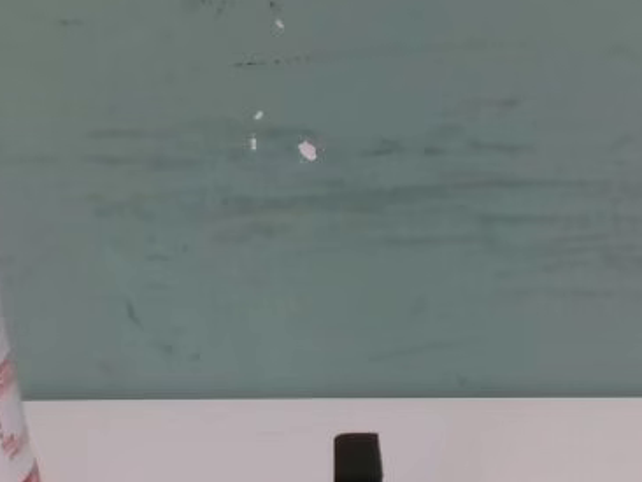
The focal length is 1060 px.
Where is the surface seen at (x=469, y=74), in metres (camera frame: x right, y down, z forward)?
(0.065, -0.072, 0.469)

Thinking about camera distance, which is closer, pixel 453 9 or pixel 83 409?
pixel 453 9

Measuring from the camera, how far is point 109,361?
1.861ft

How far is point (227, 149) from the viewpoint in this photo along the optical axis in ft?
1.679

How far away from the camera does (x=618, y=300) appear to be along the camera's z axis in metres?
0.479

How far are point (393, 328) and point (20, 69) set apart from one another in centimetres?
22.3

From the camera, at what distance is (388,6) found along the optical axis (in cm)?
47.0

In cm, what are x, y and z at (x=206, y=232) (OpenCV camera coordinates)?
(-5.7, -0.4, 52.8)

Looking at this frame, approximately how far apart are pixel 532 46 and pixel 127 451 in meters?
0.261

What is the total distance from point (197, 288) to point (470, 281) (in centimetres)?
14.0

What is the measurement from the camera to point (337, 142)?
1.623 feet

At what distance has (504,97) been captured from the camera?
46.7 centimetres

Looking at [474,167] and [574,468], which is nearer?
[574,468]

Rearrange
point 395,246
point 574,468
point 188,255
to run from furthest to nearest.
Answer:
point 188,255
point 395,246
point 574,468

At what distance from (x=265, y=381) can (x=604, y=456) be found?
18.3 centimetres

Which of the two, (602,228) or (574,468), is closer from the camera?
(574,468)

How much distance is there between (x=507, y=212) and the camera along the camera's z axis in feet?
1.581

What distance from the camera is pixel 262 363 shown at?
541mm

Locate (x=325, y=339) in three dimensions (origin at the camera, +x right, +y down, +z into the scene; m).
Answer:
(0.002, 0.049, 0.526)

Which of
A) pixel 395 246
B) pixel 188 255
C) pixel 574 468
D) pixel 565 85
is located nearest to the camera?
pixel 574 468

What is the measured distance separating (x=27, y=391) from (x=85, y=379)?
0.038m

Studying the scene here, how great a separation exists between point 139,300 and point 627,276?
0.244 meters

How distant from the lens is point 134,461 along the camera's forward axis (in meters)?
0.486
